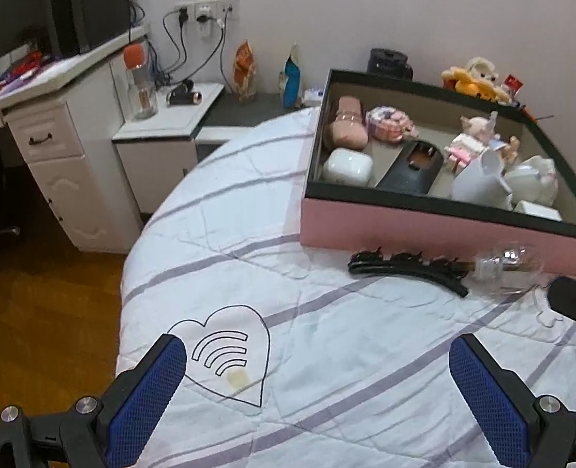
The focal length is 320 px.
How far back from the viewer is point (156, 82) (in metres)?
1.099

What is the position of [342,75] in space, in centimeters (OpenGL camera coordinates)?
(6.3, 19.5, -35.4)

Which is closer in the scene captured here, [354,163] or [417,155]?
[354,163]

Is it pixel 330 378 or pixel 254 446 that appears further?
pixel 330 378

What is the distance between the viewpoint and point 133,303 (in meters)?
0.203

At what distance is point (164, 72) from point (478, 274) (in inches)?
51.13

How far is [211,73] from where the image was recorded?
3.634 feet

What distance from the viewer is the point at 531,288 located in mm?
207

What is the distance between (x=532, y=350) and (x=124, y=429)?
248mm

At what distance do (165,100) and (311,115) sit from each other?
829 mm

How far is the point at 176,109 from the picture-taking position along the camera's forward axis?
986 millimetres

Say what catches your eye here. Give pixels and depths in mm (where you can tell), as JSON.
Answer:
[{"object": "black hair clip", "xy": [405, 267], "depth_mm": 216}, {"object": "pink box", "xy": [437, 228], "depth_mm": 206}, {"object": "clear glass bulb", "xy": [509, 267]}, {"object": "white striped cloth", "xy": [323, 370], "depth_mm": 172}, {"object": "white desk", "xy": [48, 122]}]

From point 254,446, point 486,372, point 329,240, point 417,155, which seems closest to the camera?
point 486,372

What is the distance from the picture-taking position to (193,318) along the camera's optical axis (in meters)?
0.194

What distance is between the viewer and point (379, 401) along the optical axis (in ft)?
0.518

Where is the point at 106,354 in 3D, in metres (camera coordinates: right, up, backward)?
(-0.603, -0.386, -0.870)

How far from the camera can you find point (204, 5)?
901mm

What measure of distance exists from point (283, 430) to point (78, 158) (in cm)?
95.8
